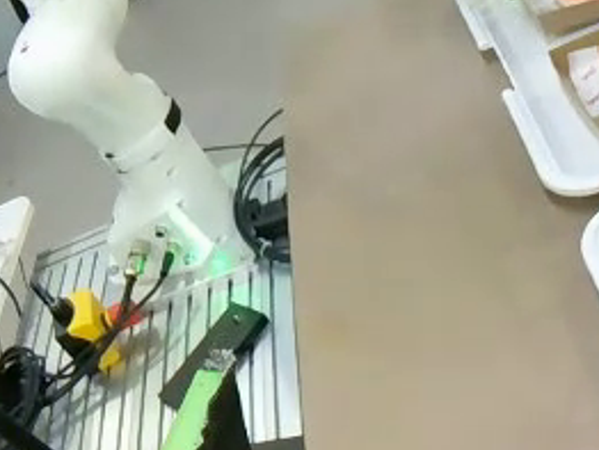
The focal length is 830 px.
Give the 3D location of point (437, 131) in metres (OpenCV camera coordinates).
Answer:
(0.142, -0.097, 0.847)

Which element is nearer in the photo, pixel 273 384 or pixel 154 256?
pixel 273 384

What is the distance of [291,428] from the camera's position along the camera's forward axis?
0.846 metres

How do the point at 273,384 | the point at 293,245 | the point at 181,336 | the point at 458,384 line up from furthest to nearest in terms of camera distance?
the point at 181,336
the point at 273,384
the point at 293,245
the point at 458,384

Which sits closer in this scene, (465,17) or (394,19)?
(465,17)

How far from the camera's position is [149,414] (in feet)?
3.141

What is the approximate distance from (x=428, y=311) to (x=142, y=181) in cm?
49.1

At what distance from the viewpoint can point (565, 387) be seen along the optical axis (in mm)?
567

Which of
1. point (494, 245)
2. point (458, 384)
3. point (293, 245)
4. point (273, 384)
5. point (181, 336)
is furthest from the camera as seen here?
point (181, 336)

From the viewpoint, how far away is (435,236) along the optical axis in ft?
2.429

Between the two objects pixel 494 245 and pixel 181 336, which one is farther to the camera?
pixel 181 336

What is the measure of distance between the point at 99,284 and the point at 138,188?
198mm

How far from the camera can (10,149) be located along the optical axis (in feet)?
11.786

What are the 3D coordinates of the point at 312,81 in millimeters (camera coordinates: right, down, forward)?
(14, -181, 1038)

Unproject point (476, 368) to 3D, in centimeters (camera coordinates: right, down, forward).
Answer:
(13.3, 11.1, 61.8)

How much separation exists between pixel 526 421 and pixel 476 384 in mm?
54

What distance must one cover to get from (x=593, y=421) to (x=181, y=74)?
2.903 meters

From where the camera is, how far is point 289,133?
3.189ft

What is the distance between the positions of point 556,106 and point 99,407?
64.8 cm

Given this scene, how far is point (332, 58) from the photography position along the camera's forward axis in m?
1.059

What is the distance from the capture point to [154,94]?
3.363 feet

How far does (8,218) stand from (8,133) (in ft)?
8.595

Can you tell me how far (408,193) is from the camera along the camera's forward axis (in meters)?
0.798
